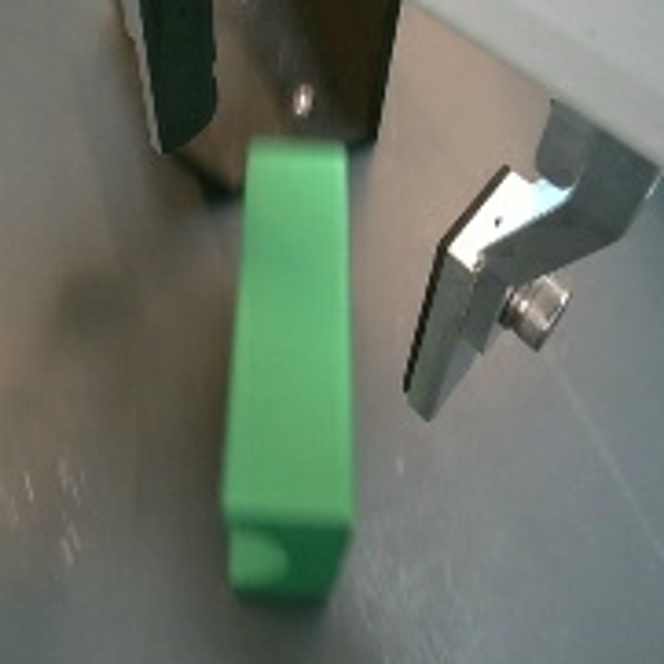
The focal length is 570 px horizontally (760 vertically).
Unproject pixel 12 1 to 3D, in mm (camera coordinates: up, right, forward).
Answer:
(142, -182, 310)

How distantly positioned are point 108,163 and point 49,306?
6.5 cm

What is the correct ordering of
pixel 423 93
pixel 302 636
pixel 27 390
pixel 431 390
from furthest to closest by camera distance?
pixel 423 93
pixel 27 390
pixel 302 636
pixel 431 390

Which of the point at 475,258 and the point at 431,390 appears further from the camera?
the point at 431,390

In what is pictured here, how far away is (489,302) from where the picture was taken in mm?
111

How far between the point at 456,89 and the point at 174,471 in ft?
0.694

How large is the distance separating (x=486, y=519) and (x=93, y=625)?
14.2 centimetres

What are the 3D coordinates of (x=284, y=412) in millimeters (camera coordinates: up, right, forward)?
(-17, -14, 159)

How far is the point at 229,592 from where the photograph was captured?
7.65 inches

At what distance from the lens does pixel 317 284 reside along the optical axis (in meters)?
0.179

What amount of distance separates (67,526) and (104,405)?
38 mm

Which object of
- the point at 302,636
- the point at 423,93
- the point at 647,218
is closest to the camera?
the point at 302,636

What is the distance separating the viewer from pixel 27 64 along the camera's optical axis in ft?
0.951

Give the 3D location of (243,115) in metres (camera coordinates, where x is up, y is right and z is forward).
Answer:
(0.080, -0.044, 0.279)

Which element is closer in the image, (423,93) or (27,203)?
(27,203)

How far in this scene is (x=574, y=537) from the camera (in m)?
0.218

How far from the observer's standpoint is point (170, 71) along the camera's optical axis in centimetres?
15.8

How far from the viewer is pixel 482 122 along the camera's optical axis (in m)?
0.305

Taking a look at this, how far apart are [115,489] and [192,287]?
7.3 cm

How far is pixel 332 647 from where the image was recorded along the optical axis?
0.627ft

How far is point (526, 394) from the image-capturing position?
24.1 cm

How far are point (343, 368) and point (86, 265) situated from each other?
137 mm

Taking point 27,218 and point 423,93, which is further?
point 423,93
